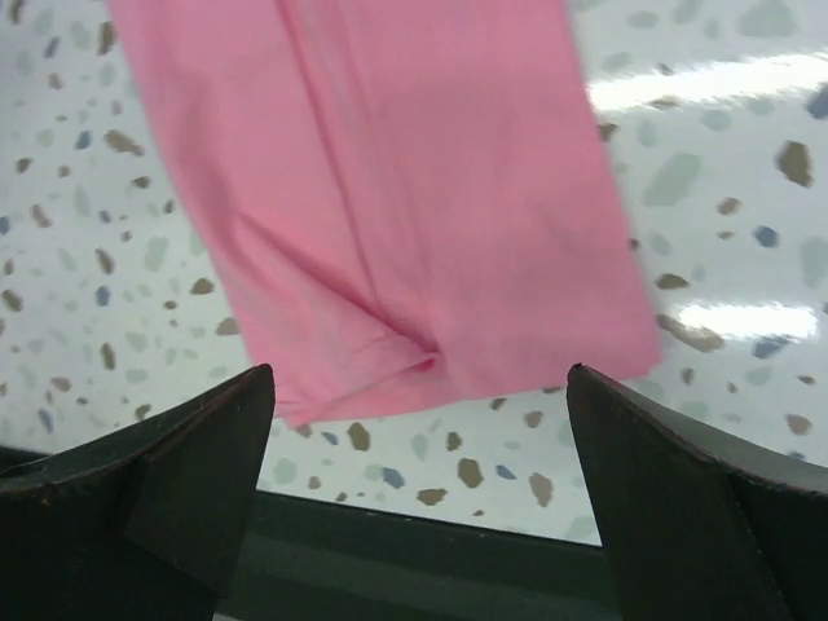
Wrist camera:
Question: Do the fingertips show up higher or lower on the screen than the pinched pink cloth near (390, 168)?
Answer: The fingertips are lower in the camera image.

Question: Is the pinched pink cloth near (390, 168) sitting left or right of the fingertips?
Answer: Pretty sure it's left.

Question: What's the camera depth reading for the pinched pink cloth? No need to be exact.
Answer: Maybe 27 cm.

